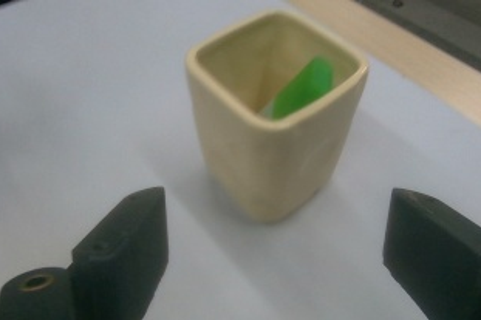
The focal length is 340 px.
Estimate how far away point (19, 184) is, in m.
0.279
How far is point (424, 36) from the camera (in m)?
1.506
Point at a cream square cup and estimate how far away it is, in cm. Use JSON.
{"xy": [271, 158], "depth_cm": 18.4}
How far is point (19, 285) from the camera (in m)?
0.063
